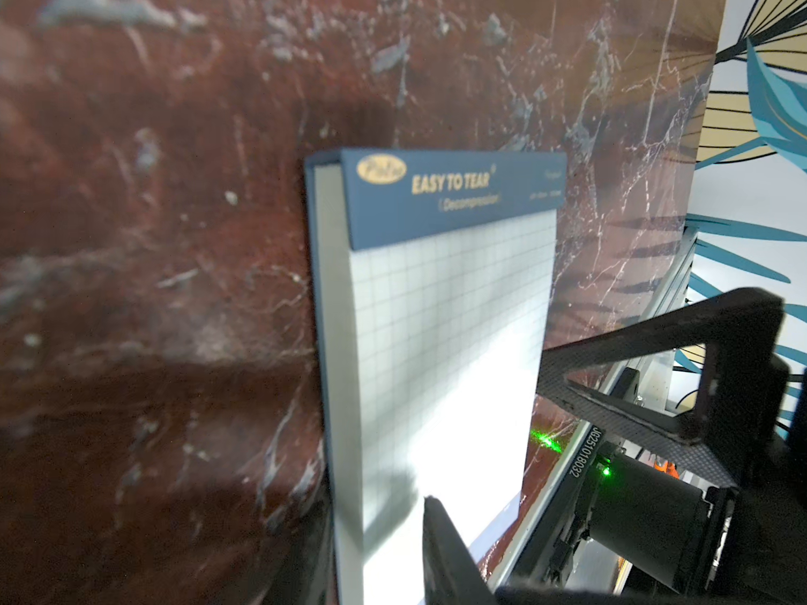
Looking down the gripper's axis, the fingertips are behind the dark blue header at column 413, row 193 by 12 millimetres.
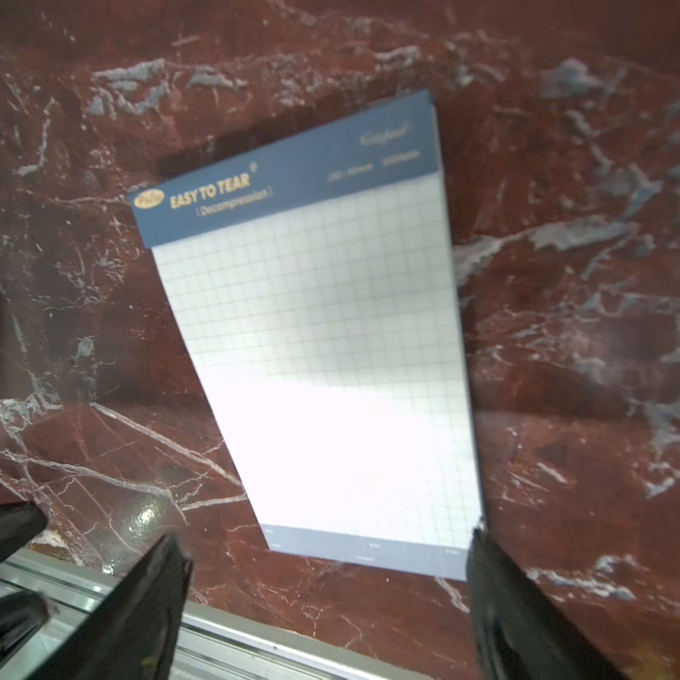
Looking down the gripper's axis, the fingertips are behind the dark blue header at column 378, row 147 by 37 millimetres.
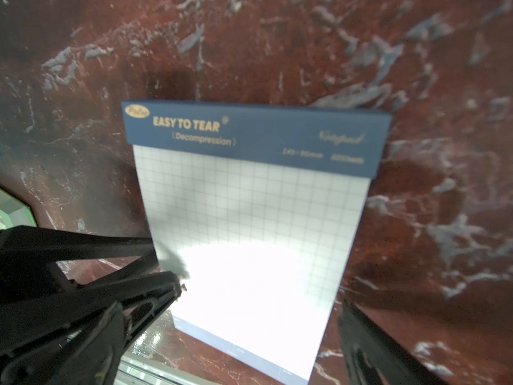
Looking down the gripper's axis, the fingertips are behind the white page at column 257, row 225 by 8 millimetres.
